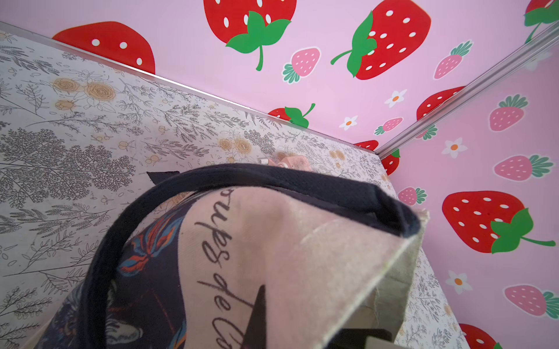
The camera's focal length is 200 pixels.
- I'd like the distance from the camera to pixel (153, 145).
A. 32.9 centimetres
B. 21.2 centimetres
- A
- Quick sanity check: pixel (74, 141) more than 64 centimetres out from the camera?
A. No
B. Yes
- A
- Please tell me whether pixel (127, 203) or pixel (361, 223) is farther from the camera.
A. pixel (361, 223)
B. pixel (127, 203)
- B
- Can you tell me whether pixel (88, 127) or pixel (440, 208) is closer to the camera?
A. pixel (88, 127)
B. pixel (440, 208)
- A
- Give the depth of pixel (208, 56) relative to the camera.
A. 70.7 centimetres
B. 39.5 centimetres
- B
